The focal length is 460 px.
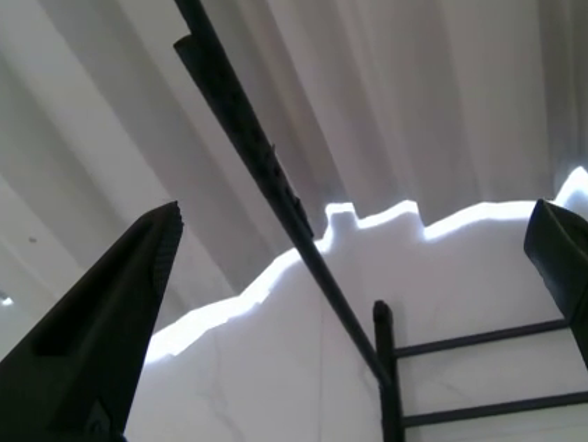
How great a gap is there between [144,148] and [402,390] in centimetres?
75.5

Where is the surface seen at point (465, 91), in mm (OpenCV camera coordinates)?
(357, -269, 929)

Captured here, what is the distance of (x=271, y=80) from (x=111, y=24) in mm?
326

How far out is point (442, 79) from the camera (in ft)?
3.025

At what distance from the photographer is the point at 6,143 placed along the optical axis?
3.219 ft

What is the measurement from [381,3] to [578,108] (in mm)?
518

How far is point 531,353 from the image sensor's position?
2.698 feet

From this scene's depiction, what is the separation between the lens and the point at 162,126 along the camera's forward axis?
1034 mm

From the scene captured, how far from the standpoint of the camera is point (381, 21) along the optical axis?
2.824 ft

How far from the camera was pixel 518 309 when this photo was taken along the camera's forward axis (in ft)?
2.922

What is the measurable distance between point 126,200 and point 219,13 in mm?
493

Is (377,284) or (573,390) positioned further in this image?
(377,284)

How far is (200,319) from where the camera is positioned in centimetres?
115.5

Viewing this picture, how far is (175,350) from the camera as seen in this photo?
1115mm

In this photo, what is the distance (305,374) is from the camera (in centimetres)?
95.3

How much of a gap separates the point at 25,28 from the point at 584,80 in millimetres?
1118

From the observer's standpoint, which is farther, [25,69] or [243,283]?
[243,283]

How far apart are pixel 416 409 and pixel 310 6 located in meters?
0.790

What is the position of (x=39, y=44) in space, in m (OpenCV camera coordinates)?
(-0.485, -0.338, 0.891)

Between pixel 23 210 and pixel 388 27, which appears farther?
pixel 23 210

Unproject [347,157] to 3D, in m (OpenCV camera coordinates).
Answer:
(0.132, -0.157, 1.123)
